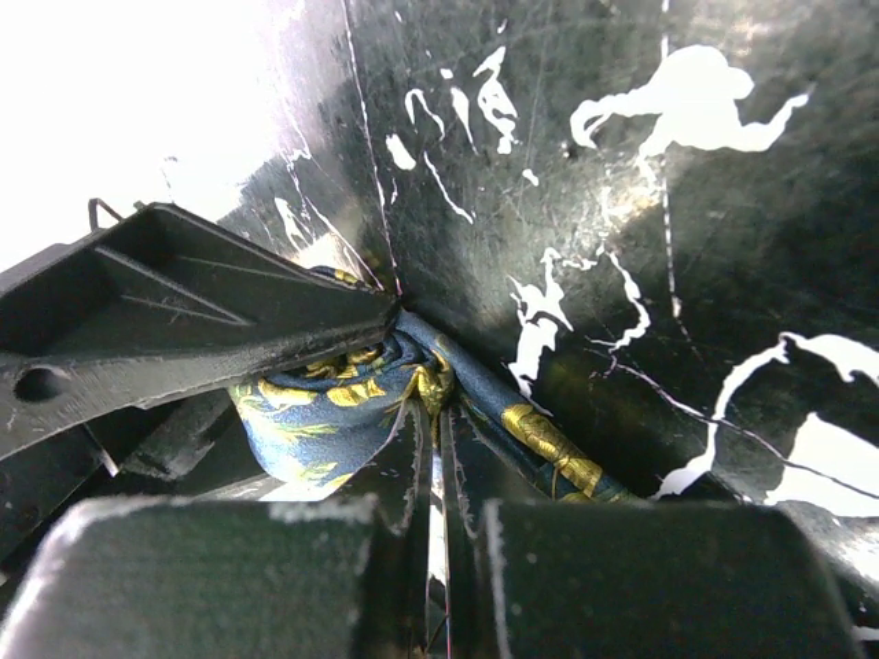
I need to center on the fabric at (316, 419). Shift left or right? left
